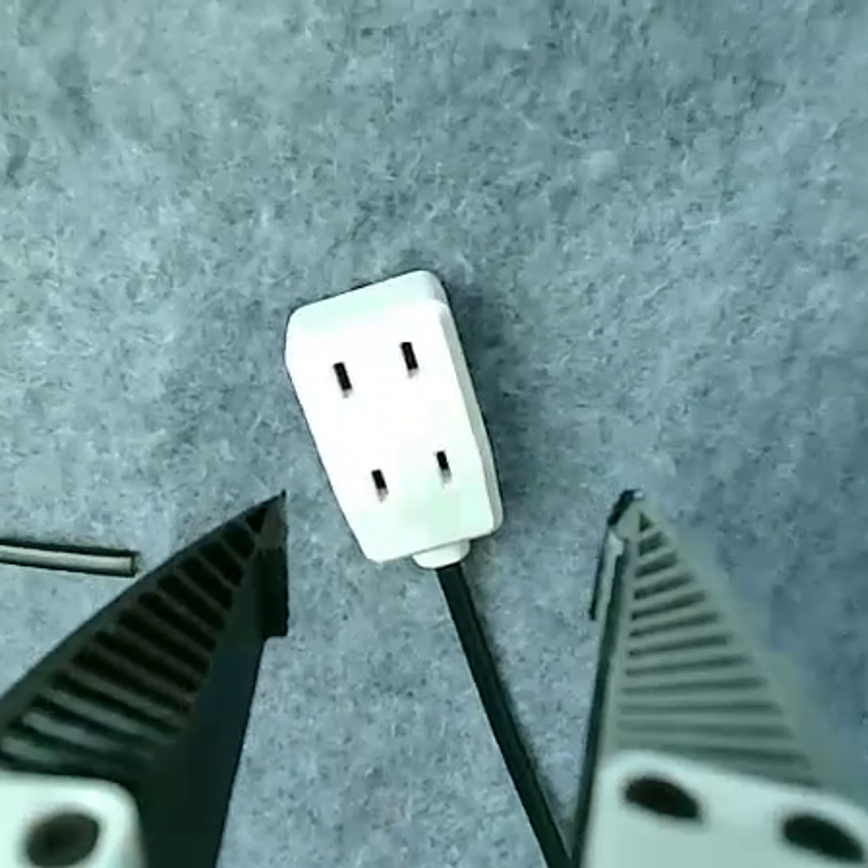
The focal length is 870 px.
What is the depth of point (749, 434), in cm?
16.8
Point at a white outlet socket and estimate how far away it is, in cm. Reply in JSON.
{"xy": [393, 414], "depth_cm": 15.1}
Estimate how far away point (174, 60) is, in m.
0.15
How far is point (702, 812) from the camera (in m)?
0.07
